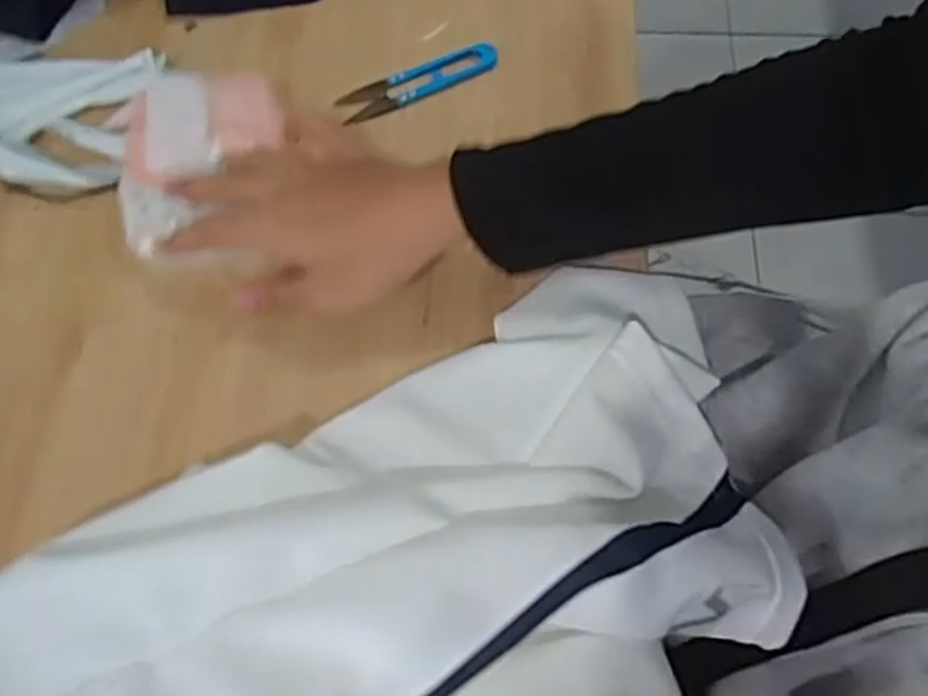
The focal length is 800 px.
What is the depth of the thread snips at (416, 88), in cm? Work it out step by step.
Endpoints: (338, 107), (494, 45)
Physical size ≈ 12.1 cm
Size in pixels = sqrt((494 - 338)^2 + (107 - 45)^2) = 168 px
Depth = focal length * physical size / size in pixels = 800 * 12.1 / 168 = 57.6 cm
